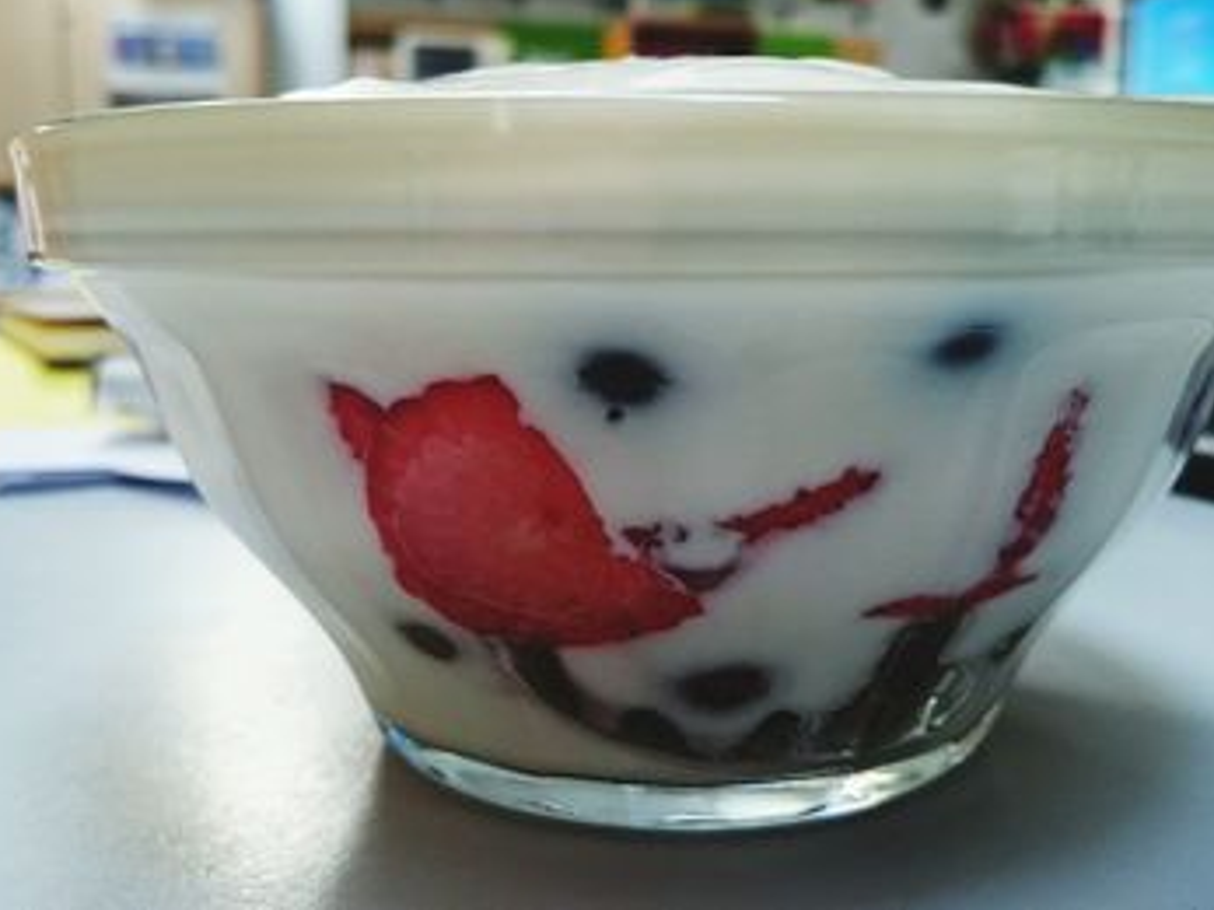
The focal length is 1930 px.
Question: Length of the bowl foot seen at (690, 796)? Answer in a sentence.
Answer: Measured end to end, the bowl foot seen at (690, 796) is approximately 2.0 inches.

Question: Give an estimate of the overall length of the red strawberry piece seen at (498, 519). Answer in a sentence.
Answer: The longest measurement of the red strawberry piece seen at (498, 519) is around 1.3 inches.

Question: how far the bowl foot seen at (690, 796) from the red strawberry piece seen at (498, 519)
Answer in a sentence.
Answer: The 3D distance between the bowl foot seen at (690, 796) and the red strawberry piece seen at (498, 519) comes to 1.3 inches.

